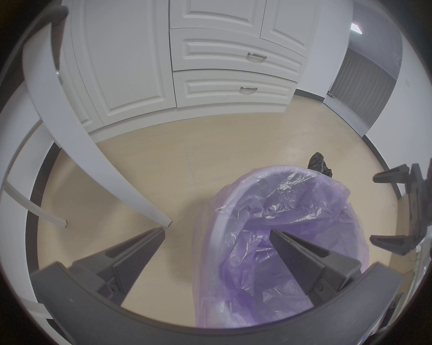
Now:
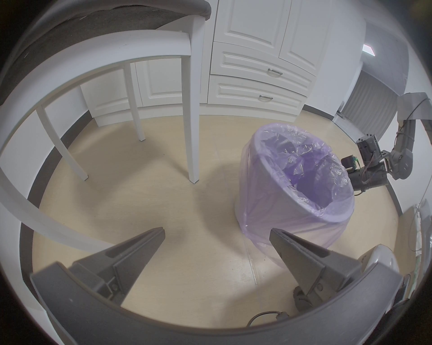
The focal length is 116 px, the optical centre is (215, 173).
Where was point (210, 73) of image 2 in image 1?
[173, 70]
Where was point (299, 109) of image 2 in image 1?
[289, 97]
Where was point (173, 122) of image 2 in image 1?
[140, 138]
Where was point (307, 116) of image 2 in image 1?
[298, 101]
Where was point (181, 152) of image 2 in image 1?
[149, 182]
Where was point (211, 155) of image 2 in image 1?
[184, 181]
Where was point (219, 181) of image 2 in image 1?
[195, 219]
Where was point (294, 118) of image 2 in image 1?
[284, 107]
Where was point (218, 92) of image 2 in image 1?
[187, 91]
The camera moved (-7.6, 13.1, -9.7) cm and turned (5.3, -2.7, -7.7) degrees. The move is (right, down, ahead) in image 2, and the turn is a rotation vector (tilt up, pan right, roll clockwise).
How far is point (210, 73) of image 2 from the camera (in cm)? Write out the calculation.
Match in image 1: (173, 70)
Lens distortion: too large to triangulate
Depth ≈ 51.9 cm
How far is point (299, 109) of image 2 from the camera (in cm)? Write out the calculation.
Match in image 1: (289, 97)
Lens distortion: too large to triangulate
Depth ≈ 77.1 cm
